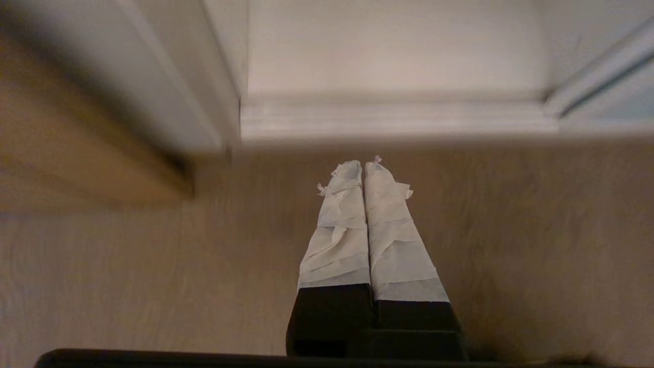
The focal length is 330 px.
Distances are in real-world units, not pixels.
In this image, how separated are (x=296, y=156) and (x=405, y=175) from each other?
0.877ft

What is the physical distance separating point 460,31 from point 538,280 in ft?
2.073

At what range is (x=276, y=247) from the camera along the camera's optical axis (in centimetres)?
74.1

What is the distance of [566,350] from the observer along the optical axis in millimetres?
726

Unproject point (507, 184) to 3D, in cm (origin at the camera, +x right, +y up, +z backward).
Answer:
(44.6, 1.1, -82.1)

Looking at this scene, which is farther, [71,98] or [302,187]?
[302,187]

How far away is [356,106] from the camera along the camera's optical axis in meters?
0.769

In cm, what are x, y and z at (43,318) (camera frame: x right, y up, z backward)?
(-58.1, -26.6, -67.3)

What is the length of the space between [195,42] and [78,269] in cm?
56.9

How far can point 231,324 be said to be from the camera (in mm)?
692

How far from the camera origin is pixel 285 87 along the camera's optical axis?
760 millimetres

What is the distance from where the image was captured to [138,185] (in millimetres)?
588

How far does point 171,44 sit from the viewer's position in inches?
16.83

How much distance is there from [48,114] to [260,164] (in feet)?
1.524

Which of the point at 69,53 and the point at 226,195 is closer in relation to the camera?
the point at 69,53

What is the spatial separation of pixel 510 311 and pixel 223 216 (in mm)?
679

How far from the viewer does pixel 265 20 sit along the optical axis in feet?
2.631

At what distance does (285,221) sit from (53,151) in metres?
0.439

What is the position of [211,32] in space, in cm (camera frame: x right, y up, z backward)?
(-19.0, 25.5, -54.2)

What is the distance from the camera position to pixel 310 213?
2.510ft

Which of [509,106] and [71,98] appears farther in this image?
[509,106]
